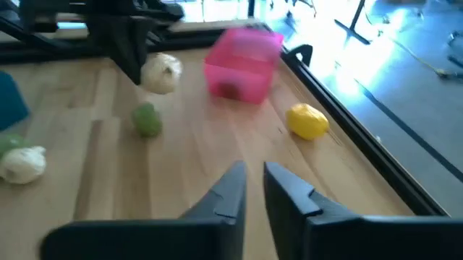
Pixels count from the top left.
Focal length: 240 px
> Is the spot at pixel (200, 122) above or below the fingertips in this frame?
In the frame, the spot at pixel (200, 122) is above the fingertips.
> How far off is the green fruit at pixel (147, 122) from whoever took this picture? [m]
In this image, the depth of the green fruit at pixel (147, 122) is roughly 0.349 metres.
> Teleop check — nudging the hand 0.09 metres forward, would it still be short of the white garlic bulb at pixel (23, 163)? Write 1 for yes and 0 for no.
1
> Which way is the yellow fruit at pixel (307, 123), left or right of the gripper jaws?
Relative to the end effector, the yellow fruit at pixel (307, 123) falls on the right.
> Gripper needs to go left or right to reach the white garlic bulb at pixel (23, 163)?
From the hand's current position, the white garlic bulb at pixel (23, 163) is to the left.
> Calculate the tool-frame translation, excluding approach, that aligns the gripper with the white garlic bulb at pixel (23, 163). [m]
To line the gripper up with the white garlic bulb at pixel (23, 163) in its own frame, it should move 0.264 metres left and 0.079 metres down.
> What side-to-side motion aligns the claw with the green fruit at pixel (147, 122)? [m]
The side-to-side move that centers the gripper on the green fruit at pixel (147, 122) is 0.143 metres left.
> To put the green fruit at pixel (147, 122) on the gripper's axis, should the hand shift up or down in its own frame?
In gripper coordinates, pointing straight at the green fruit at pixel (147, 122) requires the gripper to move down.
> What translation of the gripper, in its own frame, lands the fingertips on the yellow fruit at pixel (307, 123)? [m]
Using the gripper's own axes, the move from the fingertips to the yellow fruit at pixel (307, 123) is 0.097 metres right, 0.058 metres down and 0.241 metres forward.
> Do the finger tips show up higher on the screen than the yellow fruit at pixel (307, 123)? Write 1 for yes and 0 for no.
0.
